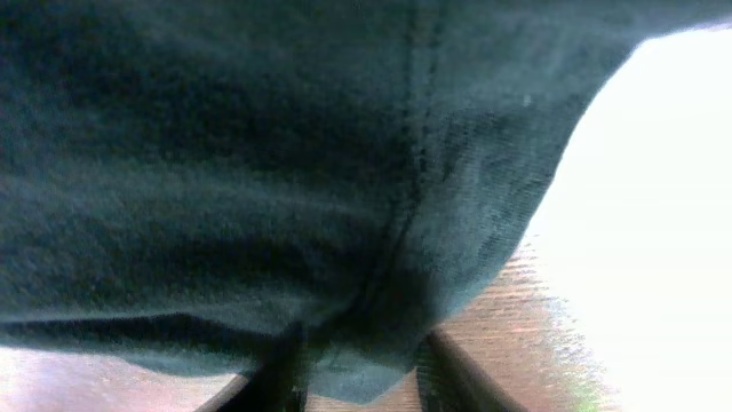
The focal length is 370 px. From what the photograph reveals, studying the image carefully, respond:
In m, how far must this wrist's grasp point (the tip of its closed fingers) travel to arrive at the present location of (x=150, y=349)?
0.061

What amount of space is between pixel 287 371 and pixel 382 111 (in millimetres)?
53

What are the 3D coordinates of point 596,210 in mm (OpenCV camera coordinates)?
(42, 1, 67)

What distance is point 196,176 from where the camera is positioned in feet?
0.248

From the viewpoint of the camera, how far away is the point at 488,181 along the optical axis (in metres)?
0.069

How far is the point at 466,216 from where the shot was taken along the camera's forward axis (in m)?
0.074

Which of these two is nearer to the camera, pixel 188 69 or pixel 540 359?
pixel 188 69

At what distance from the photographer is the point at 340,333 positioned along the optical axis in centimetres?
9.6

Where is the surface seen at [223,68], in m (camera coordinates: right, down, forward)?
(-0.024, -0.024, 0.064)

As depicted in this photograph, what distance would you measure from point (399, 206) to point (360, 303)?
0.097 feet

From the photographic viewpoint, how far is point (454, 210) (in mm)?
73

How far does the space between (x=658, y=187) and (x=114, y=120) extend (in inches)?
3.91

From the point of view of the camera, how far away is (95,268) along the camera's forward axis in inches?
3.60

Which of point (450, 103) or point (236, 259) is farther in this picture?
point (236, 259)

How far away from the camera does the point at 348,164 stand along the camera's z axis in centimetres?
7.3

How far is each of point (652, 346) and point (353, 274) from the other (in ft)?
0.251

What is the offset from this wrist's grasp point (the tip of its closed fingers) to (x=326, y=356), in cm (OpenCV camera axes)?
(-1.0, 0.7, 0.6)

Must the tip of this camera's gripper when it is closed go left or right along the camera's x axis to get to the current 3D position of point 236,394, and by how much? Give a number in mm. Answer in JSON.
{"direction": "left", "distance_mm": 20}

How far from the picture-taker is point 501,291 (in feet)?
0.268

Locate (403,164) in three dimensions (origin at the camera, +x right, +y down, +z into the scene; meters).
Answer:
(0.008, -0.008, 0.071)

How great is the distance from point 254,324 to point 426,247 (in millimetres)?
54

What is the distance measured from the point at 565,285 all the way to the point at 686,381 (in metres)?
0.057

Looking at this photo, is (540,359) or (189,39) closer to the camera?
(189,39)

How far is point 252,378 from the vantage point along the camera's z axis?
0.064 m
